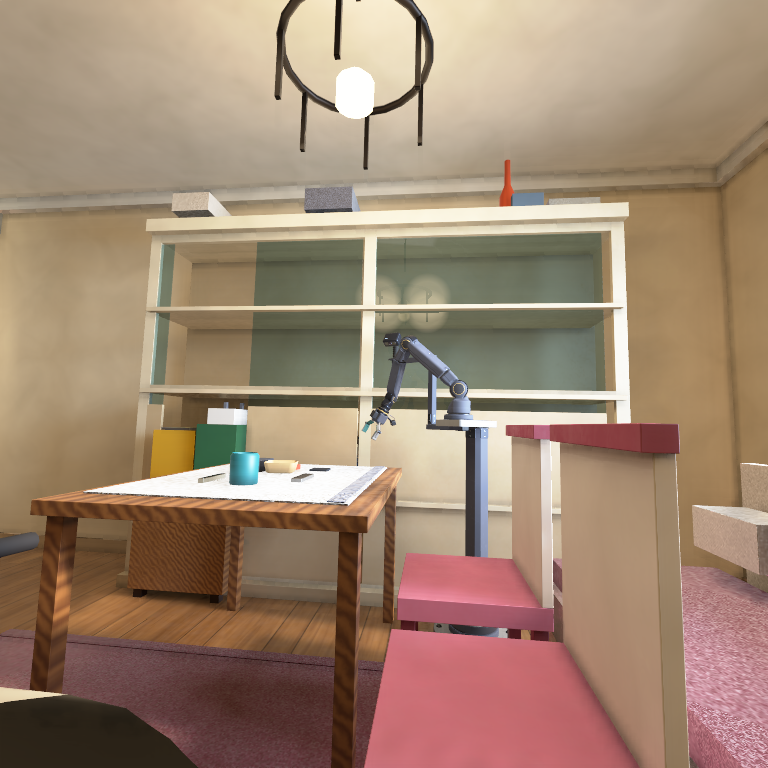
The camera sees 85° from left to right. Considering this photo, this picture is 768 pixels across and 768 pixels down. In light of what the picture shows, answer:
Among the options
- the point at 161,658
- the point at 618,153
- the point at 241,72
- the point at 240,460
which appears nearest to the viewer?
the point at 240,460

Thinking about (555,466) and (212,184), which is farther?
(212,184)

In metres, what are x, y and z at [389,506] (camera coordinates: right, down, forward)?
(0.027, 0.611, 2.079)

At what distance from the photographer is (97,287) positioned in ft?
10.62

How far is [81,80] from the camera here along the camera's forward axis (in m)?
2.16

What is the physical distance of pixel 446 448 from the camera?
2306 millimetres

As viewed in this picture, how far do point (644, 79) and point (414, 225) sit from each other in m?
1.31

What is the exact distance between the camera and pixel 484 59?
1981mm

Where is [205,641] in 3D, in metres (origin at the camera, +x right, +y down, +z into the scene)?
(-0.779, 1.124, 1.818)

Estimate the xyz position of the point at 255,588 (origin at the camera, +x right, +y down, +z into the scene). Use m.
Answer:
(-0.706, 1.123, 2.287)

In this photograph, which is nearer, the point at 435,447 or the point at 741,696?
the point at 741,696

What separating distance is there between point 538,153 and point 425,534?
2437 millimetres

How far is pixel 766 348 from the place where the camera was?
2.39 meters

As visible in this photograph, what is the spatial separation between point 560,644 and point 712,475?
2.37 m

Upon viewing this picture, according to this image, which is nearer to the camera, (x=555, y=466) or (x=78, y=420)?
(x=555, y=466)

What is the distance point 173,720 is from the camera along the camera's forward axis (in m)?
1.32

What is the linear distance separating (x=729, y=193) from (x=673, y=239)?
1.362ft

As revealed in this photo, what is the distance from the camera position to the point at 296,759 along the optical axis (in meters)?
1.18

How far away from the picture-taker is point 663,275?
2770 mm

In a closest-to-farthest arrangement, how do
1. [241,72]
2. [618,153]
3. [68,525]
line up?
[68,525]
[241,72]
[618,153]

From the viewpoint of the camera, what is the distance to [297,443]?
7.885 feet

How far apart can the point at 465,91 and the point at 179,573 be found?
295.5 centimetres

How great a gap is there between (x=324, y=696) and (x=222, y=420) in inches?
56.71
